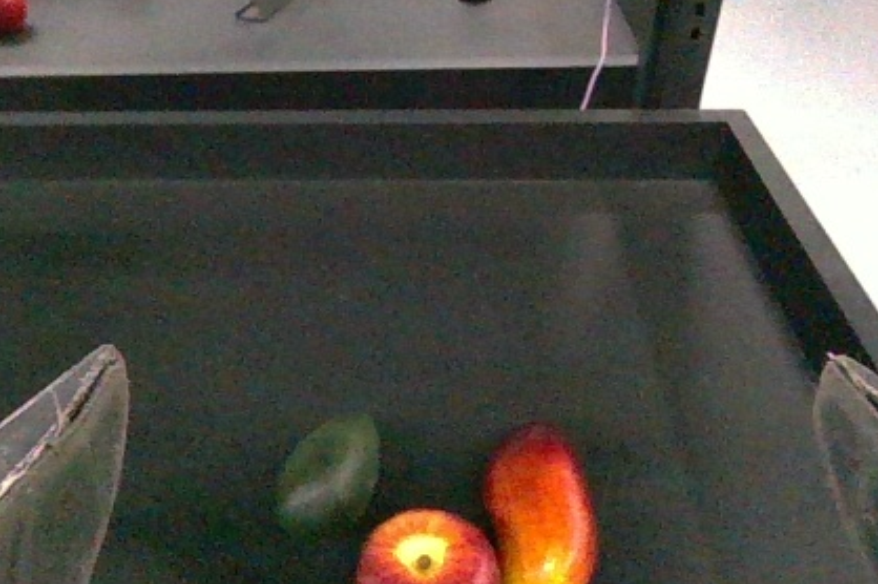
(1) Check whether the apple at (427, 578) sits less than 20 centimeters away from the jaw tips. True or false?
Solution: False
